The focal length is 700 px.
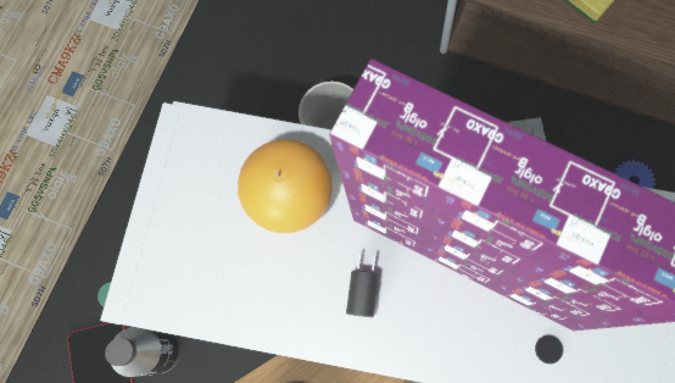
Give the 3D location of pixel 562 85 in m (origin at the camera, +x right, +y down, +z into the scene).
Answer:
(0.322, -0.151, 0.979)

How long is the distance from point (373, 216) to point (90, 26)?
1.411m

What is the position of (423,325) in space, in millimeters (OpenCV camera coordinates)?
(74, 115, 606)

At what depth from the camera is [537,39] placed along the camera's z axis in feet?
3.269

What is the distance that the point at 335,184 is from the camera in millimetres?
638

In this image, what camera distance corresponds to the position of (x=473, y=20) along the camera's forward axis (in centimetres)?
101.0

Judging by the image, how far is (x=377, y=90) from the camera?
1.233 feet

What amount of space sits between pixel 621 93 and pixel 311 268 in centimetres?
59.0

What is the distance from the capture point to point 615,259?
0.347 m

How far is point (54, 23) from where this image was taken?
69.07 inches

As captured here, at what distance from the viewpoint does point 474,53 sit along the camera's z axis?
99.9 centimetres

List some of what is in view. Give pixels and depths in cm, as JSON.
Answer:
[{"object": "coin", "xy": [548, 349], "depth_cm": 59.2}]

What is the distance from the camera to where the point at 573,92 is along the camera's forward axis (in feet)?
3.223
